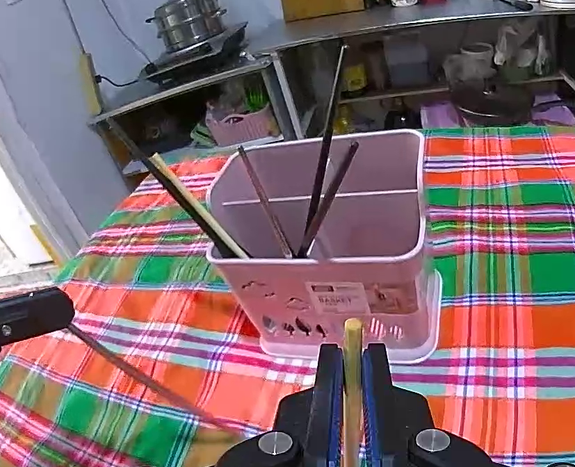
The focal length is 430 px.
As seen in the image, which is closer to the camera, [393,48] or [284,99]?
[284,99]

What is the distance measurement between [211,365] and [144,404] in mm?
74

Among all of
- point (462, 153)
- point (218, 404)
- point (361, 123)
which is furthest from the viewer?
point (361, 123)

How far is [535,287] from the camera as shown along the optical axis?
0.30 m

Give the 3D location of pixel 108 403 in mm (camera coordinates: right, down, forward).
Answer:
(-173, 156, 357)

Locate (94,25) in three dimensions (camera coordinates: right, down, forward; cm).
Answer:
(-79.3, -82.0, 143.6)

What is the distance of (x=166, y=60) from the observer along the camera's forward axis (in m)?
1.37

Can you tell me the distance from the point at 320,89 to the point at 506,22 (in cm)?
75.3

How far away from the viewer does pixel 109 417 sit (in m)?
0.35

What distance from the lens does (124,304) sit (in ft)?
1.52

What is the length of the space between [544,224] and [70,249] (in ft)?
5.14

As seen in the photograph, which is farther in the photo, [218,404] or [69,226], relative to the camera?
[69,226]

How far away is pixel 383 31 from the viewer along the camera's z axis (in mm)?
1132

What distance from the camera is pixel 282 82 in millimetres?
1312

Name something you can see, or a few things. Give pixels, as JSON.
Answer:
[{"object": "dark chopstick", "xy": [141, 375]}, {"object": "pale wooden chopstick", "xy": [348, 443]}]

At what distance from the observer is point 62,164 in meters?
1.36

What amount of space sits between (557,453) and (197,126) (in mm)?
1510

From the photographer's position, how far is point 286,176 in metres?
0.34
